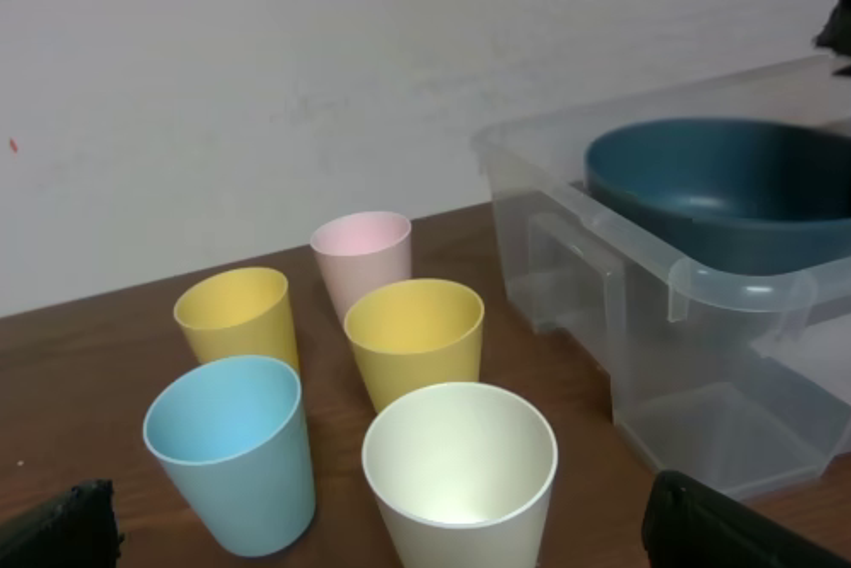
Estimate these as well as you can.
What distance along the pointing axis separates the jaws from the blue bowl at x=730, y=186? 30.2 cm or so.
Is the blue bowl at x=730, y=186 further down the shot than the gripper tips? No.
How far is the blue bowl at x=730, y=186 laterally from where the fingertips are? Probably 24.7 cm right.
